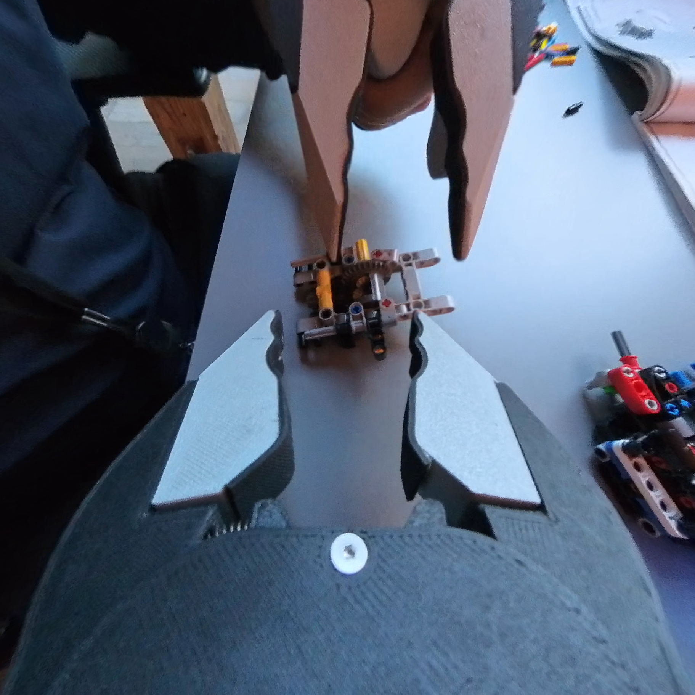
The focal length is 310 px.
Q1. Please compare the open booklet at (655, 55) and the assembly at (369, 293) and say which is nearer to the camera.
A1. The assembly.

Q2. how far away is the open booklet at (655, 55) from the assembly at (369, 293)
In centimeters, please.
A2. Around 32cm.

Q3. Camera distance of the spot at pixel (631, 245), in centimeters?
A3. Around 21cm.

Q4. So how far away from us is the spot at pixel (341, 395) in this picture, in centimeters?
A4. Around 17cm.

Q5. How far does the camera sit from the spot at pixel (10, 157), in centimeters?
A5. Around 15cm.

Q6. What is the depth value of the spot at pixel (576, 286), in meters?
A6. Around 0.20m.

